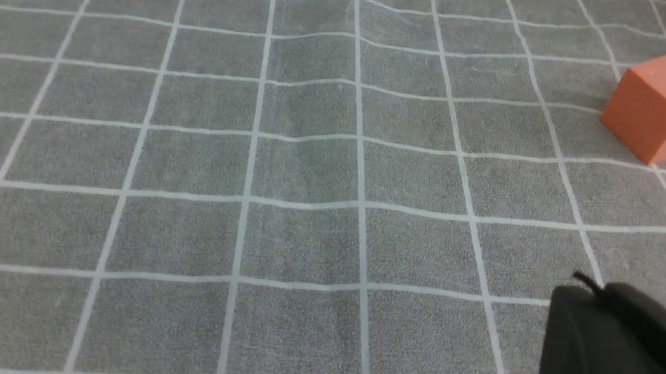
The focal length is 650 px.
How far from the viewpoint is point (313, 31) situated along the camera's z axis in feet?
1.16

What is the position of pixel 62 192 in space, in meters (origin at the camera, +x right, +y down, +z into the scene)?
(-0.108, 0.002, 0.261)

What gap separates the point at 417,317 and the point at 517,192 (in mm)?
86

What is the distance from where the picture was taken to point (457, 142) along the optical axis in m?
0.31

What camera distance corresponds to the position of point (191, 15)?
1.156ft

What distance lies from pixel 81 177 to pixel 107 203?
1.8 cm

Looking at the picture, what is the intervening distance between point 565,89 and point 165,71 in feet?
0.69

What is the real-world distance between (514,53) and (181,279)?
0.23 metres

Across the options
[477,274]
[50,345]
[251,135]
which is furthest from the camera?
[251,135]

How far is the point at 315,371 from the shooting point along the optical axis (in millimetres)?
223

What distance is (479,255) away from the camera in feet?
0.87

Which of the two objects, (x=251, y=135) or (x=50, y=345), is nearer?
(x=50, y=345)

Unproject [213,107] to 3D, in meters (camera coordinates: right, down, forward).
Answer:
(-0.056, -0.037, 0.304)

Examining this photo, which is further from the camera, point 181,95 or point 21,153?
point 181,95

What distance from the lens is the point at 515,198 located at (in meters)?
0.29

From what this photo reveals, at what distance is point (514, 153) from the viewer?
0.31 metres

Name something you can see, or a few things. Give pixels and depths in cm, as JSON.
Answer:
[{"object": "orange cube", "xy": [664, 106], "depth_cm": 29.6}]

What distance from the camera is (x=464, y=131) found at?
31.5 cm
